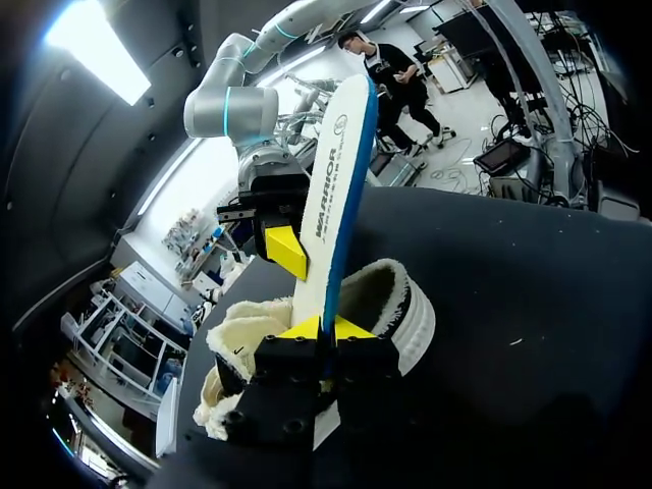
(1) Please report the distance between the lens and the surface at (423, 237). In centimeters, please.
Solution: The distance between the lens and the surface at (423, 237) is 20.4 centimeters.
(2) Please report the distance between the lens and the fleece-lined shoe at (397, 300). In centimeters, please.
Solution: The distance between the lens and the fleece-lined shoe at (397, 300) is 12.4 centimeters.
(3) Please report the distance between the lens and the surface at (257, 102). In centimeters, please.
Solution: The distance between the lens and the surface at (257, 102) is 27.8 centimeters.
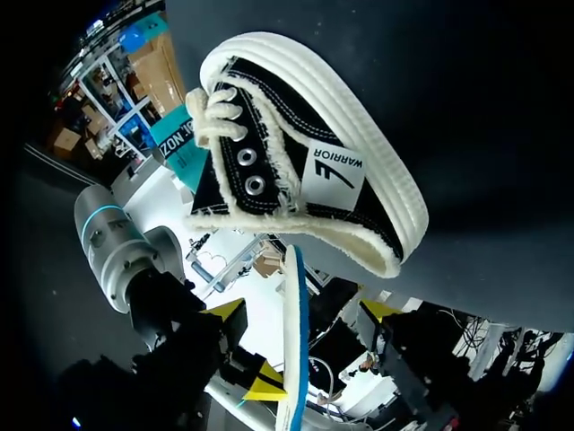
(4) Please report the distance between the lens and the surface at (152, 264). In centimeters, please.
Solution: The distance between the lens and the surface at (152, 264) is 16.8 centimeters.
(5) Please report the distance between the lens and the surface at (277, 212). In centimeters, please.
Solution: The distance between the lens and the surface at (277, 212) is 9.6 centimeters.
(6) Please report the distance between the lens and the surface at (337, 83). In centimeters, please.
Solution: The distance between the lens and the surface at (337, 83) is 9.2 centimeters.
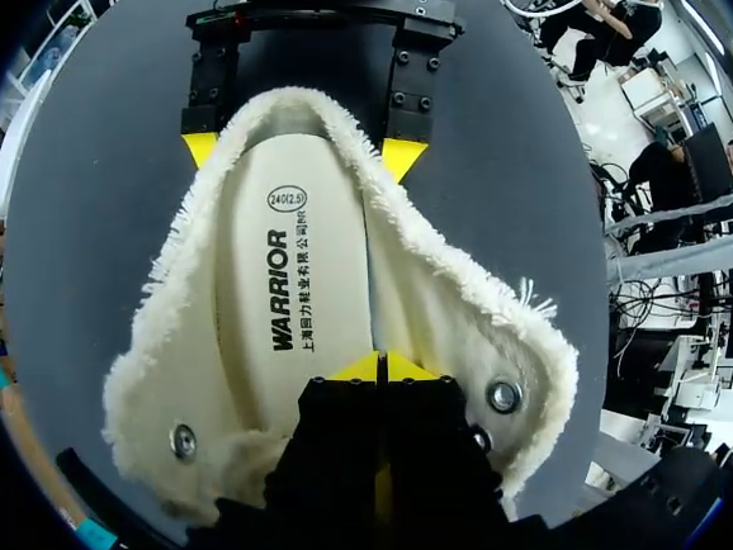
(7) Please report the distance between the lens and the surface at (435, 165). In centimeters, please.
Solution: The distance between the lens and the surface at (435, 165) is 14.6 centimeters.
(8) Please report the distance between the lens and the insole at (285, 276). In centimeters, please.
Solution: The distance between the lens and the insole at (285, 276) is 10.2 centimeters.
(9) Please report the distance between the lens and the surface at (261, 150). In centimeters, please.
Solution: The distance between the lens and the surface at (261, 150) is 9.9 centimeters.
